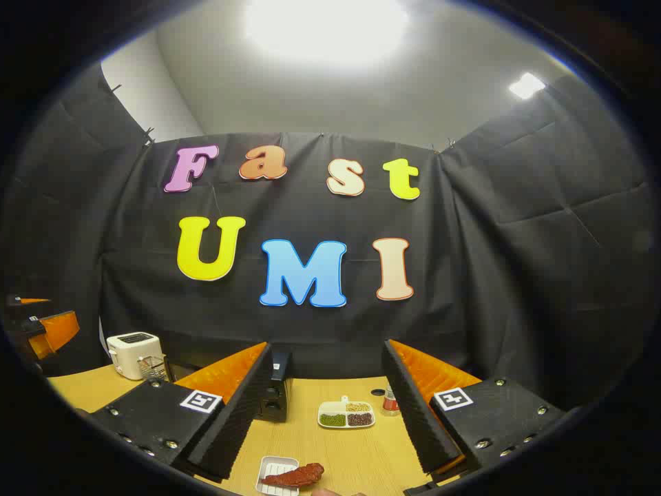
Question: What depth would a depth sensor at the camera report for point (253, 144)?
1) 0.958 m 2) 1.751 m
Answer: 1) 0.958 m

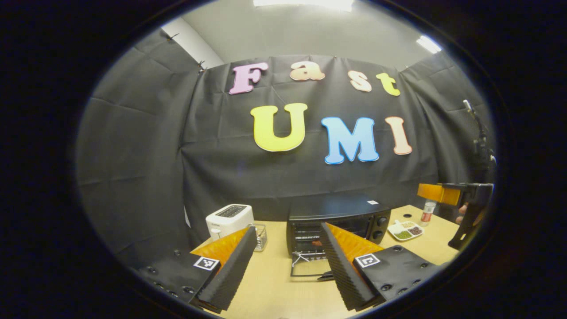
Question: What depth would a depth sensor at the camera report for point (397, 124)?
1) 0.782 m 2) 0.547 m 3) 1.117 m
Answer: 1) 0.782 m

